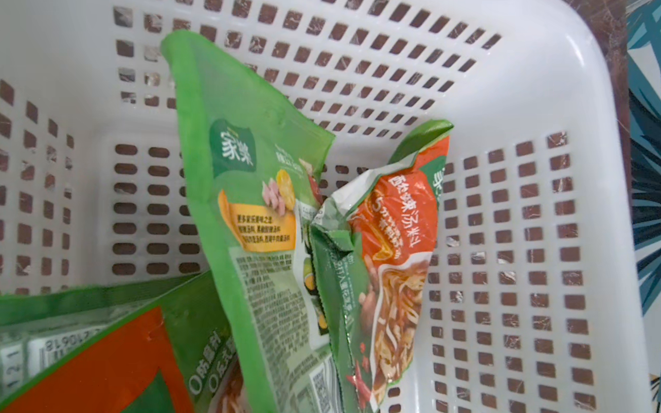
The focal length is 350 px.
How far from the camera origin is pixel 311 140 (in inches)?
6.83

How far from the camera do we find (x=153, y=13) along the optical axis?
12.6 centimetres

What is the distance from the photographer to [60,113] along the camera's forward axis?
5.20 inches

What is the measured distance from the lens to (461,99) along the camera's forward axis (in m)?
0.21

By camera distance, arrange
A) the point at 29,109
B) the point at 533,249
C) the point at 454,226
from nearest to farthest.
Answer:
the point at 29,109 < the point at 533,249 < the point at 454,226

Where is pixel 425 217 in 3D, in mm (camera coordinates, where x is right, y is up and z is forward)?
(52, -7, 207)

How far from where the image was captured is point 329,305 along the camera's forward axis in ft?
0.49

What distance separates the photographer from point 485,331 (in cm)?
20.3

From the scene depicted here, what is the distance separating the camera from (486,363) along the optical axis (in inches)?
7.90

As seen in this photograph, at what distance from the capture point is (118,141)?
0.17 meters

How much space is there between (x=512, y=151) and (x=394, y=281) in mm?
89

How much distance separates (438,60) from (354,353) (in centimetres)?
13.5

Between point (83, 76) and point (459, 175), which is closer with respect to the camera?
point (83, 76)

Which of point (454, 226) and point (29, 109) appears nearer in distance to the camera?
point (29, 109)

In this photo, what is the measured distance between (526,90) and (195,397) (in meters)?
0.20

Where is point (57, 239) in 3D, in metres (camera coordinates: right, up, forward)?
(-0.116, -0.013, 0.132)

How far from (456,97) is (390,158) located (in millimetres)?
45

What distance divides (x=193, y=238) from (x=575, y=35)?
20.1 centimetres

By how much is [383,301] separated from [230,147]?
0.12 meters

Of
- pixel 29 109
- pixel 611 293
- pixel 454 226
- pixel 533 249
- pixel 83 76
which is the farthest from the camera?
pixel 454 226

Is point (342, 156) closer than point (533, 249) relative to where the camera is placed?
No

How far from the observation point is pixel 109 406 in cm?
9.5

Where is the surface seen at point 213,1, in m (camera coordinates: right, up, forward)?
(-0.043, 0.069, 0.127)
